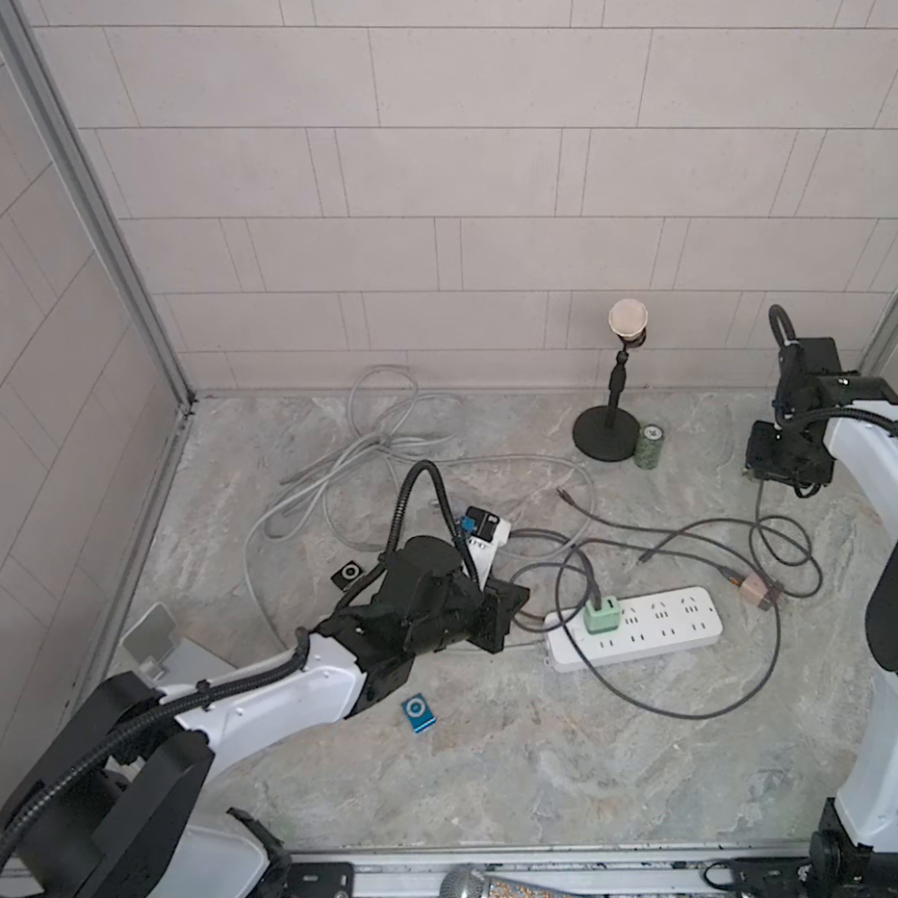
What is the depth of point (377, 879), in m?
0.755
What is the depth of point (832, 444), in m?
0.689
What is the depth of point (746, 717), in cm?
86.7
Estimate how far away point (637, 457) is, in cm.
110.0
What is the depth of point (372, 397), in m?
1.198
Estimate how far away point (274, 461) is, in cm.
111.3
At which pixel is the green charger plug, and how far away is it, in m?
(602, 619), 0.880 m
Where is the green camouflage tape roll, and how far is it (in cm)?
(651, 439), 106.7 cm
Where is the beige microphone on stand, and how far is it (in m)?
(606, 434), 1.138 m
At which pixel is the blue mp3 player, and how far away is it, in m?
(419, 713), 0.854 m
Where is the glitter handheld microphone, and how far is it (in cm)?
(466, 896), 70.1 cm
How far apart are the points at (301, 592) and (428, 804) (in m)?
0.326
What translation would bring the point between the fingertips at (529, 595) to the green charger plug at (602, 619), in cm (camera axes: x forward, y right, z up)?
4.8, 9.3, -4.0
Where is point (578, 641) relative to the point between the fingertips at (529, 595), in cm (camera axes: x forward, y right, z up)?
6.3, 6.5, -7.1
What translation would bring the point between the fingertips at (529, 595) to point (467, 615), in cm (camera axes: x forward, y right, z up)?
-10.1, -7.0, 0.0
